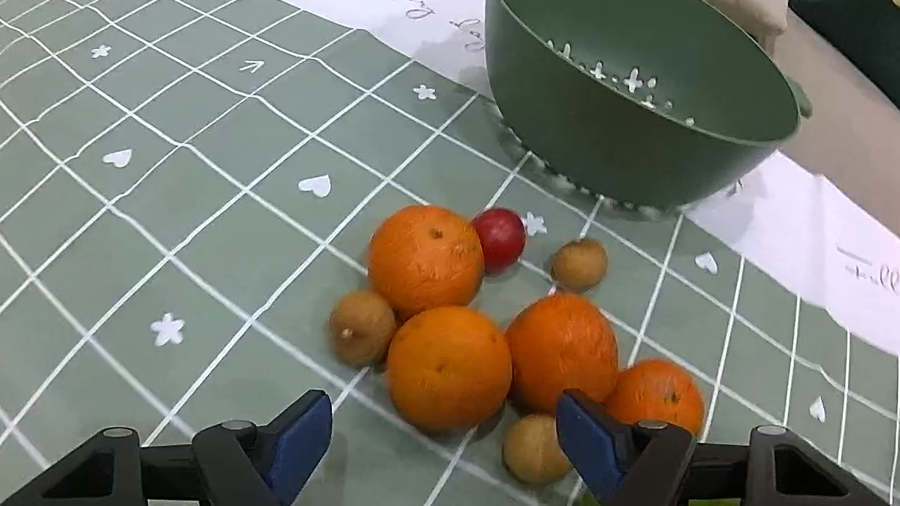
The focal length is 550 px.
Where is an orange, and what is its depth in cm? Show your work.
Location: (449, 364)
Opposite edges: (386, 374), (511, 363)
Apparent span = √((511 - 386)² + (374 - 363)²) = 125 px
Actual span ≈ 4.3 cm
Depth = focal length · actual span / apparent span = 550 · 4.3 / 125 = 18.9 cm
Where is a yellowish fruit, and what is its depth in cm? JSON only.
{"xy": [534, 457], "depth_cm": 18.1}
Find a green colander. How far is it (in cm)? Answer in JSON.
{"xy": [624, 97], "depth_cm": 20.9}
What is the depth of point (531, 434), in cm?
18.3
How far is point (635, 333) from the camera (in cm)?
24.4
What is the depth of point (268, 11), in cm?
33.1
